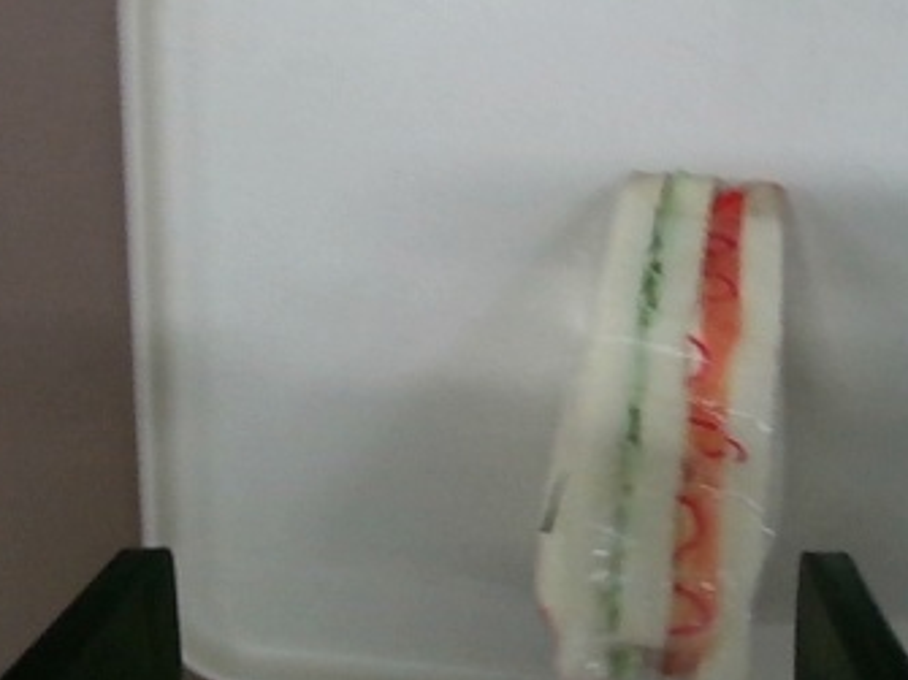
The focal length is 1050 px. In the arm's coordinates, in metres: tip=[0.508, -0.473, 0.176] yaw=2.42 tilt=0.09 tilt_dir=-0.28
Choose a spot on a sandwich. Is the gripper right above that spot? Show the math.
Sandwich: pixel (673, 442)
Where the gripper would land: (578, 282)
Error right in the image ≈ 0.030 m
Error up in the image ≈ -0.026 m
Image right, in the arm's axes = (cos(yaw), sin(yaw)) = (cos(2.42), sin(2.42)) = (-0.751, 0.661)
Image up, in the arm's axes = (-sin(yaw), cos(yaw)) = (-0.661, -0.751)
Move = error right * image right + error up * image up = 0.030 * (-0.751, 0.661) + (-0.026) * (-0.661, -0.751) = (-0.005, 0.039) m
New position = tip + move = (0.508, -0.473) + (-0.005, 0.039) = (0.503, -0.434) m
Length of the move = sqrt((-0.005)^2 + 0.039^2) = 0.039 m
Lined up (within 0.02 m)? 0.039 >= 0.02, so no
